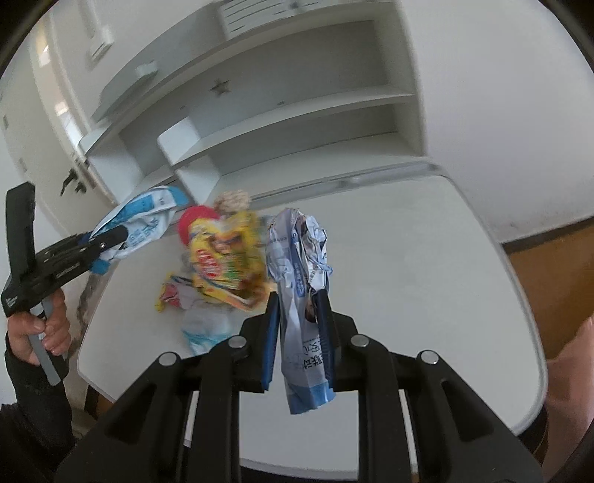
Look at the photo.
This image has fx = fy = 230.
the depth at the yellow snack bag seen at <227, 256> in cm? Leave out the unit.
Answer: 27.7
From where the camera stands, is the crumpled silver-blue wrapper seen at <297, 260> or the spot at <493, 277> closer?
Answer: crumpled silver-blue wrapper seen at <297, 260>
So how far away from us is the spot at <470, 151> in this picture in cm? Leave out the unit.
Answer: 48.8
